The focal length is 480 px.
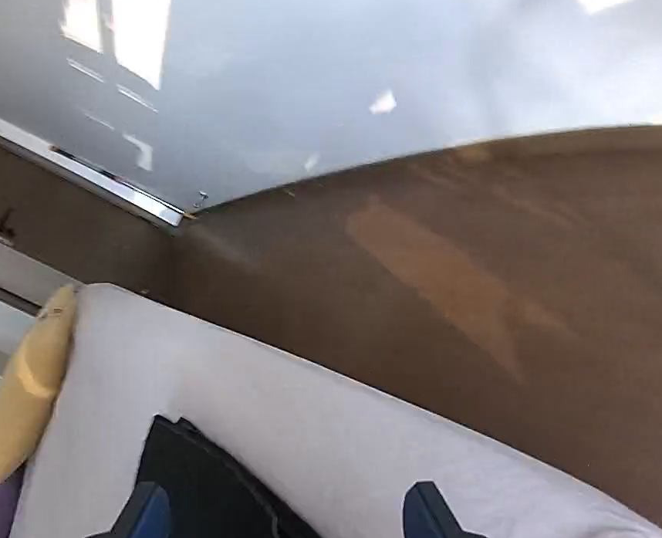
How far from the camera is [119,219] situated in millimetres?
2674

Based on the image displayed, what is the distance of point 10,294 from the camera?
2.602m

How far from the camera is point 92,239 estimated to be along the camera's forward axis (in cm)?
251.0

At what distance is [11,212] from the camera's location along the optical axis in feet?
7.235

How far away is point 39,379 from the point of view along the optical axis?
84.1 cm

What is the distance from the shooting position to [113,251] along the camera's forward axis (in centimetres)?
258.2

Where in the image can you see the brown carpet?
(476, 262)

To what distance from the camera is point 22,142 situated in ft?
7.594
